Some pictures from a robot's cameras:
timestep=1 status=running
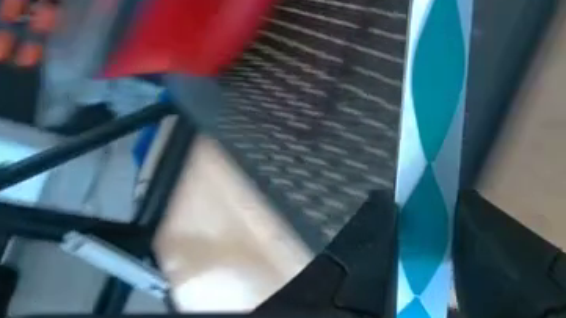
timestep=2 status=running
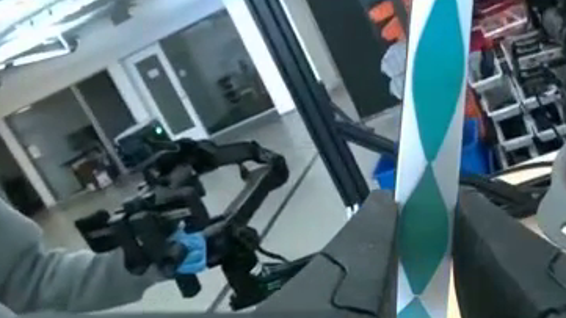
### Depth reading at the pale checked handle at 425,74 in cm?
8.8 cm

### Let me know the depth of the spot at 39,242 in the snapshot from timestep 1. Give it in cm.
69.9 cm

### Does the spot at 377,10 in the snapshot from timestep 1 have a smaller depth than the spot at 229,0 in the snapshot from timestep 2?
yes

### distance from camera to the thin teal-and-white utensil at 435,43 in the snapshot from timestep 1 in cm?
9.2 cm

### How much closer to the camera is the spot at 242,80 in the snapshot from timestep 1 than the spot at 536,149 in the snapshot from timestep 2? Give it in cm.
185.5 cm

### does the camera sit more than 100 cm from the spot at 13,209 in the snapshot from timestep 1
no

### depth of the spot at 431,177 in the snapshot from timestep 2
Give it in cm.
9.3 cm

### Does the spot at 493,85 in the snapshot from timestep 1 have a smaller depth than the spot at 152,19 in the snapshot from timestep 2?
yes

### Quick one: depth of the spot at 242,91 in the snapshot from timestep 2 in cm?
553.7 cm

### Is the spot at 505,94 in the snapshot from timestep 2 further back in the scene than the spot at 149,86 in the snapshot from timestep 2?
no

